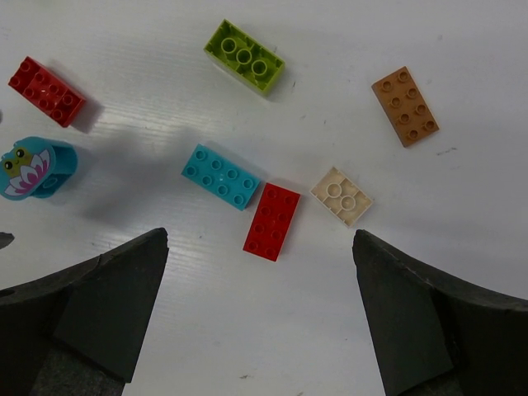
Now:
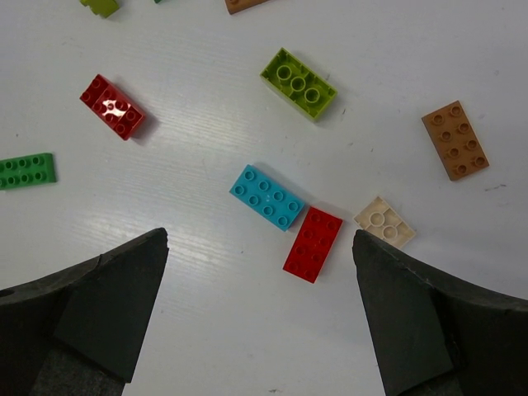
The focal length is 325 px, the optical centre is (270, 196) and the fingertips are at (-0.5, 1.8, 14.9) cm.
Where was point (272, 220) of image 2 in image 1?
[227, 200]
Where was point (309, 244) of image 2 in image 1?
[268, 221]
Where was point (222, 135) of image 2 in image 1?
[170, 116]
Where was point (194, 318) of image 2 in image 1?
[156, 311]
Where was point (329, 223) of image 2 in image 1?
[286, 198]
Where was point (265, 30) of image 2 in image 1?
[206, 3]
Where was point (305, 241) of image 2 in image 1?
[263, 218]
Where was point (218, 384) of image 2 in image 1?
[187, 377]
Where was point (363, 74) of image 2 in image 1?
[310, 45]
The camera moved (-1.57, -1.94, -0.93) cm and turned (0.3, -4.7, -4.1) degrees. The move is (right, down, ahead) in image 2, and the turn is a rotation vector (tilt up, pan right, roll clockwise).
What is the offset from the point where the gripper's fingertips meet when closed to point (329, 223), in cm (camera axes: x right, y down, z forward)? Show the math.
Same point in image 1: (286, 198)
Lens distortion: small
With the camera's turn undone = (286, 198) rotated by (-0.3, 4.7, 4.1) degrees = (313, 202)
Parallax in y = 202 - 223 = -21 px
Pixels from centre = 202 - 196 = 6 px
Depth = (focal length × move down - pixels from centre × move ahead) / parallax = (325 × (-1.94) - 6 × (-0.93)) / (-21) = (-630.5 - (-5.58)) / (-21) = -624.92 / (-21) = 29.8 cm
Right of the camera = (x - centre x) × depth / focal length = (329 - 270) × 29.8 / 325 = 5.4 cm
Down from the camera = (y - centre y) × depth / focal length = (223 - 196) × 29.8 / 325 = 2.5 cm
From the fingertips = (right, down, depth) - fingertips = (5.4, 2.5, 29.8) - (-0.5, 1.8, 14.9) = (5.9, 0.7, 14.9) cm
Between the fingers? no
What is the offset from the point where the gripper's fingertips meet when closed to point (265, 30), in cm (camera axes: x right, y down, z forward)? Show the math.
Same point in image 1: (206, 3)
Lens distortion: small
With the camera's turn undone = (206, 3) rotated by (-0.3, 4.7, 4.1) degrees = (247, 4)
Parallax in y = 4 - 30 = -26 px
Pixels from centre = 4 - 196 = -192 px
Depth = (focal length × move down - pixels from centre × move ahead) / parallax = (325 × (-1.94) - (-192) × (-0.93)) / (-26) = (-630.5 - 178.56) / (-26) = -809.06 / (-26) = 31.1 cm
Right of the camera = (x - centre x) × depth / focal length = (265 - 270) × 31.1 / 325 = -0.5 cm
Down from the camera = (y - centre y) × depth / focal length = (30 - 196) × 31.1 / 325 = -15.9 cm
From the fingertips = (right, down, depth) - fingertips = (-0.5, -15.9, 31.1) - (-0.5, 1.8, 14.9) = (0.0, -17.7, 16.2) cm
Between the fingers? no
